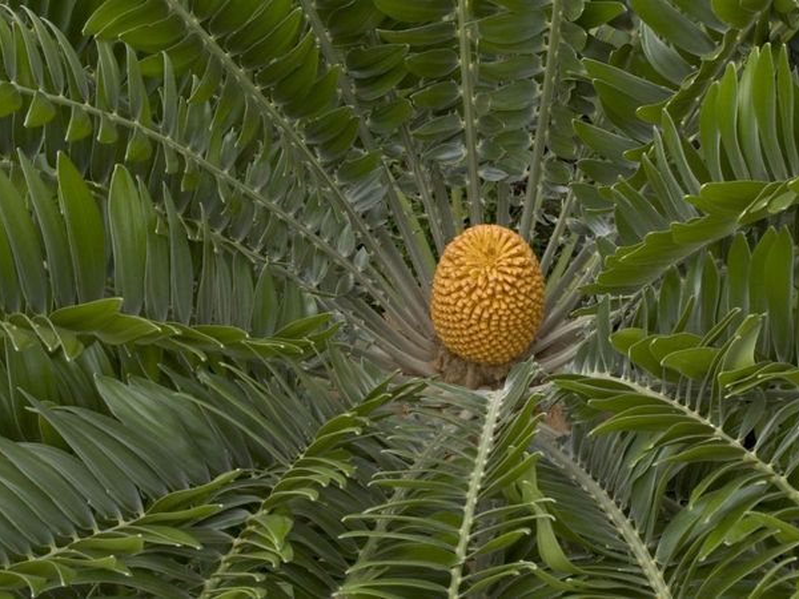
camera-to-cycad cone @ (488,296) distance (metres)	3.33
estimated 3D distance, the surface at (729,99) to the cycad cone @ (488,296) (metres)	0.81
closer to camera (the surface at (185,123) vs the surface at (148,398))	surface at (148,398)
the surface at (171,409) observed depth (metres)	2.63
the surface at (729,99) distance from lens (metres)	2.75
